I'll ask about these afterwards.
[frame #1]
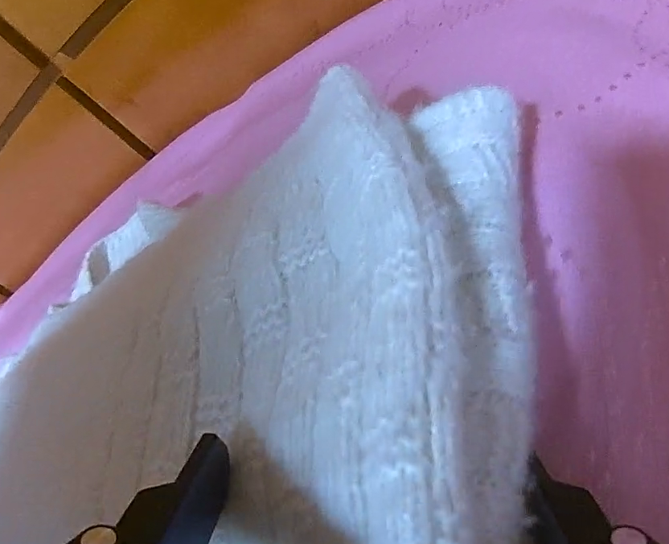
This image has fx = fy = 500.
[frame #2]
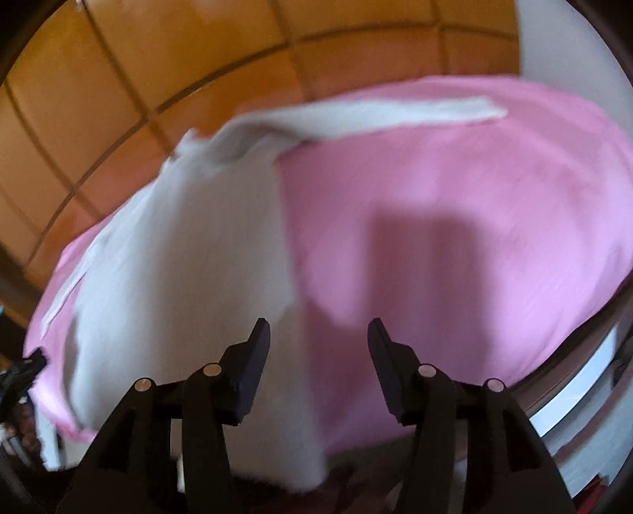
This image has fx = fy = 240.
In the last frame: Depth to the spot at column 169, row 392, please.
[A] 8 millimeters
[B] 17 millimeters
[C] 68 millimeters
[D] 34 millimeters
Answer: [C]
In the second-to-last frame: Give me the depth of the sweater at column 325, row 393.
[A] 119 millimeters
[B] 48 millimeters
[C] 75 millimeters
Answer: [A]
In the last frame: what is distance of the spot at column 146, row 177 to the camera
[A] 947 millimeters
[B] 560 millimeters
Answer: [B]
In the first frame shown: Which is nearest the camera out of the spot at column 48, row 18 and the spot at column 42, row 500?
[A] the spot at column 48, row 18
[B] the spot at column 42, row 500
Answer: [B]
